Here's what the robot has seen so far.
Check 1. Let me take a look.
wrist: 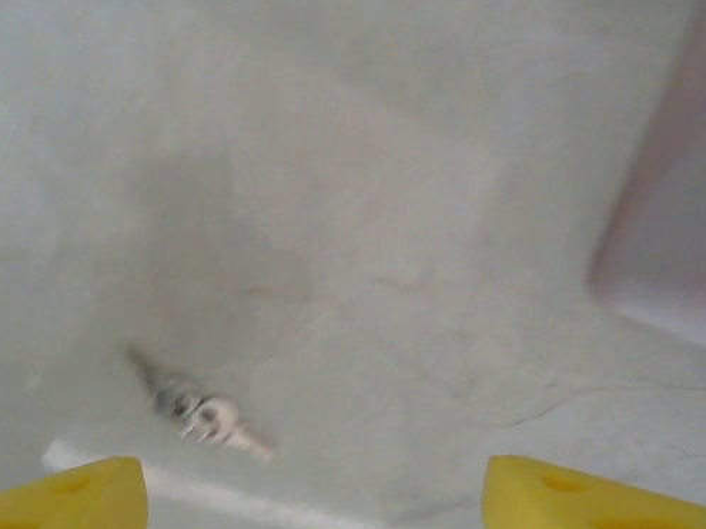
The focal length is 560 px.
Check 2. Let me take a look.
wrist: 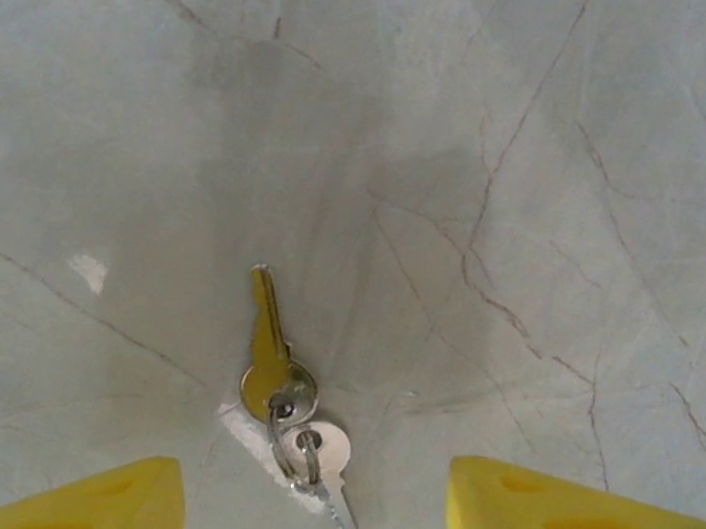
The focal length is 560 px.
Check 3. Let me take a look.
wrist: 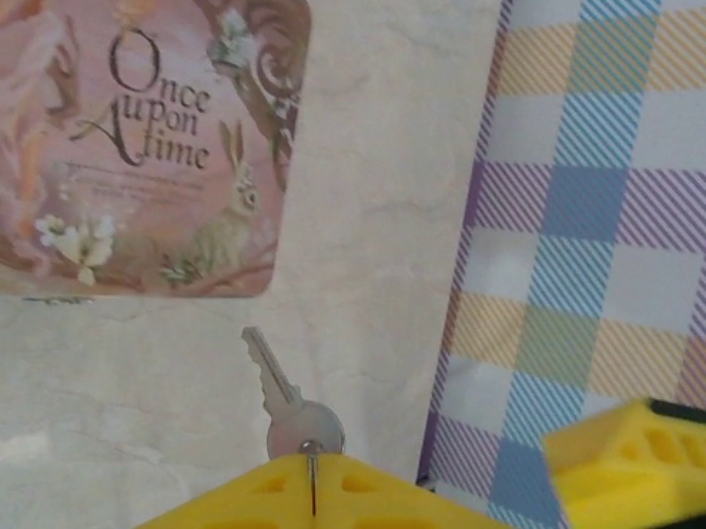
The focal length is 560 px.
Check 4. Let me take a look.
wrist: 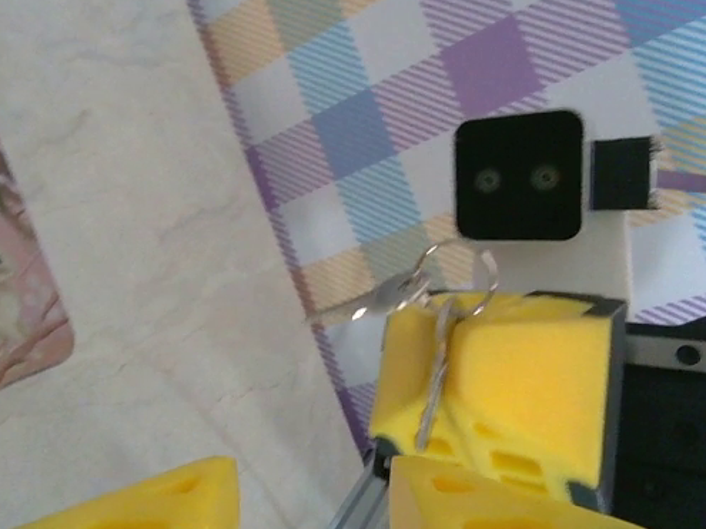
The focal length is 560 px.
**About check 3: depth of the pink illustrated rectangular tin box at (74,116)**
About 229 mm.

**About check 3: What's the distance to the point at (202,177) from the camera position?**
287 mm or so.

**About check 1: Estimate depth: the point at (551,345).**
208 mm or so.

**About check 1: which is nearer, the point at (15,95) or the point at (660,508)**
The point at (660,508).

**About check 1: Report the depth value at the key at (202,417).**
Roughly 173 mm from the viewpoint.

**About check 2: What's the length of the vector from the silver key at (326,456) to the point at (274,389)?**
Around 18 mm, point to point.

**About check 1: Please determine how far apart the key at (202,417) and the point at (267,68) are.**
Roughly 109 mm in a straight line.

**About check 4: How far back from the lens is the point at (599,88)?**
The camera is 612 mm from the point at (599,88).

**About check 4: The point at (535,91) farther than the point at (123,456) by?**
246 mm behind.

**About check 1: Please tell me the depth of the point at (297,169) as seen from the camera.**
Depth: 172 mm.

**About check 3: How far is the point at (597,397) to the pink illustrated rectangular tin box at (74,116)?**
Just about 636 mm.

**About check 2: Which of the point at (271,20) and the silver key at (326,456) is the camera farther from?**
The silver key at (326,456).

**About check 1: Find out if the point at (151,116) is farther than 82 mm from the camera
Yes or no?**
yes

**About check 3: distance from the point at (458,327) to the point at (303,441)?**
Roughly 701 mm in a straight line.

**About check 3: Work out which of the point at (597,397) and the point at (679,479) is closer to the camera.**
Pretty sure it's the point at (679,479).

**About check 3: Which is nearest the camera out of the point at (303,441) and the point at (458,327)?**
The point at (303,441) is nearer.

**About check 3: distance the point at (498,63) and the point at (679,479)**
About 706 mm apart.

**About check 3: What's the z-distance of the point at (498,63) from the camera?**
Its depth is about 768 mm.

